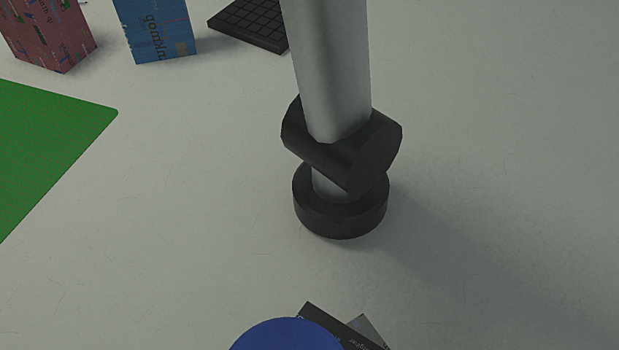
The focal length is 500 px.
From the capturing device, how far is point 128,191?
53.5cm

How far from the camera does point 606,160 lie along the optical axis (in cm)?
53.7

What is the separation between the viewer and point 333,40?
31.8 centimetres

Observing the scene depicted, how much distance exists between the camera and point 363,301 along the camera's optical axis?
44.3 cm

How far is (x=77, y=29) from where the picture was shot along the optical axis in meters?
0.666

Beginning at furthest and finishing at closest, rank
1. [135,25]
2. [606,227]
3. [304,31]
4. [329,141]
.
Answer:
[135,25]
[606,227]
[329,141]
[304,31]

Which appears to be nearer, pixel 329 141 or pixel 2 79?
pixel 329 141

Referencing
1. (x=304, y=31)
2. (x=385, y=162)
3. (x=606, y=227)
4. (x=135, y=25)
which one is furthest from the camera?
(x=135, y=25)

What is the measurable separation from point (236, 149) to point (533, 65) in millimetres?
394

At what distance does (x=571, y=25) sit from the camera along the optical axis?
699mm

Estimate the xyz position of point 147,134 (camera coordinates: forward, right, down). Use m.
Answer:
(0.590, -0.190, -0.048)

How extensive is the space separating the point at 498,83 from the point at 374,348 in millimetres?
392

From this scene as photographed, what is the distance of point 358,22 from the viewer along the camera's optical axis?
320 mm

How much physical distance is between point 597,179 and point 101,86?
0.597 meters

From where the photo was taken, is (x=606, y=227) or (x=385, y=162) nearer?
(x=385, y=162)

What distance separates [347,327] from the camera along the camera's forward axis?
396mm

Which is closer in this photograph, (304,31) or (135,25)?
(304,31)

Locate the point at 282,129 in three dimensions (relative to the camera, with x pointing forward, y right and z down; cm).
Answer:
(43.8, -2.3, -4.0)

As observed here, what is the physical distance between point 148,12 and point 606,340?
1.967 feet

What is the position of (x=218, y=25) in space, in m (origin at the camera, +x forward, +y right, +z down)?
(0.710, -0.129, -0.211)

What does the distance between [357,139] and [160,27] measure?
1.234ft

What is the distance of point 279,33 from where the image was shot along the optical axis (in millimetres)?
683

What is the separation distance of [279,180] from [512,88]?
0.315 meters
